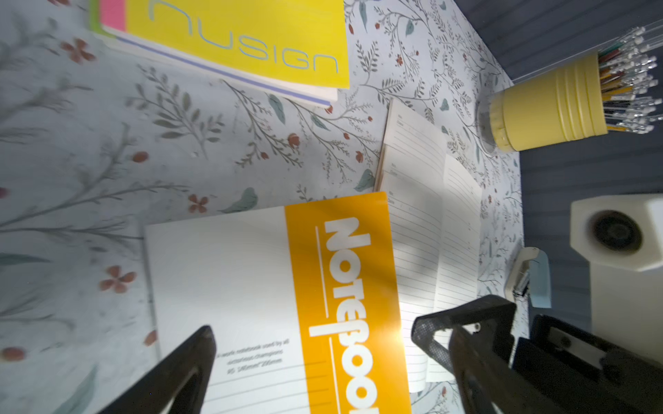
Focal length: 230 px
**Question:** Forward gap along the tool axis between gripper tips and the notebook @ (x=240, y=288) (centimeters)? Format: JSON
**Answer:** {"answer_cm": 4.0}

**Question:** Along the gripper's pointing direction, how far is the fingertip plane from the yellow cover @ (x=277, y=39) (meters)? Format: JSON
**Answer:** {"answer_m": 0.135}

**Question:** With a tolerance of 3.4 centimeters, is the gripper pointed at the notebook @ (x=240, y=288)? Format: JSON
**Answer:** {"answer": false}

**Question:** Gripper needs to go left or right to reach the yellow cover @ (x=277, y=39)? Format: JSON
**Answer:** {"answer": "left"}

